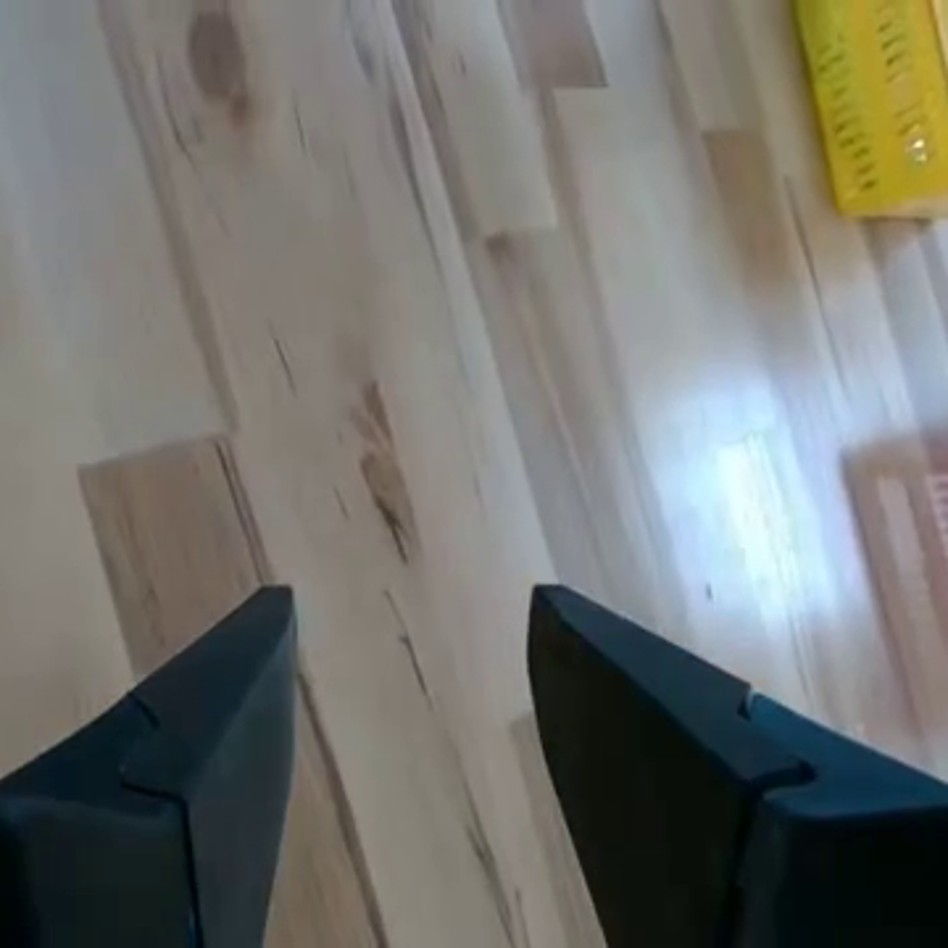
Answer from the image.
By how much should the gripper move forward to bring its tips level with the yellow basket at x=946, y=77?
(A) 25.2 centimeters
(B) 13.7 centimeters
(A)
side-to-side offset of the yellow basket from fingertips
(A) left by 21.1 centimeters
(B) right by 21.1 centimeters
(B)
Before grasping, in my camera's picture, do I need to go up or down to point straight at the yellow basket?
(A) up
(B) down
(A)
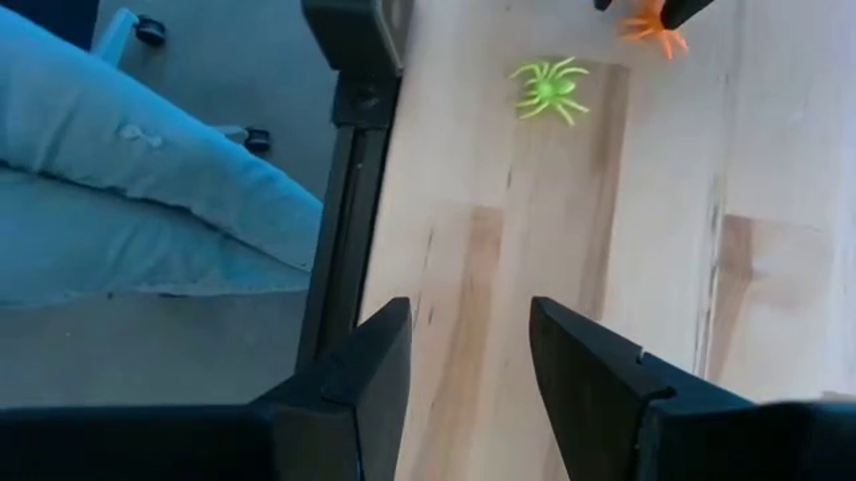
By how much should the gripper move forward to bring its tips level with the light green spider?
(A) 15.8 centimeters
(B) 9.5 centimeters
(B)
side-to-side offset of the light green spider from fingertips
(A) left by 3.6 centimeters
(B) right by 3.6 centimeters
(B)
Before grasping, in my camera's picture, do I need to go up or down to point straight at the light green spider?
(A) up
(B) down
(A)
